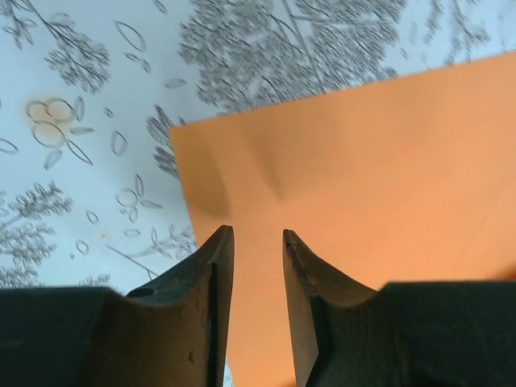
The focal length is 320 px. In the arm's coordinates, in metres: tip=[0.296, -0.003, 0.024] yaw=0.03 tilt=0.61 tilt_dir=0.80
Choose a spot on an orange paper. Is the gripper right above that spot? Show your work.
Orange paper: pixel (391, 173)
Spot straight below the gripper: (243, 217)
Error right in the picture ≈ 0.097 m
Error up in the picture ≈ 0.008 m
Picture right, in the arm's axes = (cos(yaw), sin(yaw)) = (cos(0.03), sin(0.03)) = (1.000, 0.030)
Picture up, in the arm's axes = (-sin(yaw), cos(yaw)) = (-0.030, 1.000)
Move = error right × picture right + error up × picture up = 0.097 × (1.000, 0.030) + 0.008 × (-0.030, 1.000) = (0.097, 0.011) m
New position = tip + move = (0.296, -0.003) + (0.097, 0.011) = (0.393, 0.008) m
Distance to move = √(0.097² + 0.011²) = 0.098 m
Lined up (within 0.02 m)? 0.098 ≥ 0.02, so no
